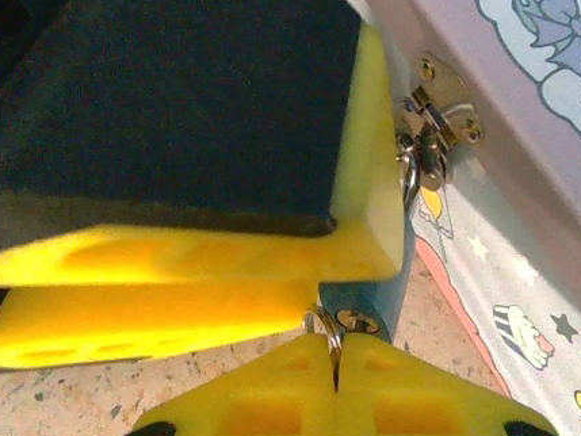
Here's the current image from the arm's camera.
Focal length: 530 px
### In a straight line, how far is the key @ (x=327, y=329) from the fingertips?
0.6 centimeters.

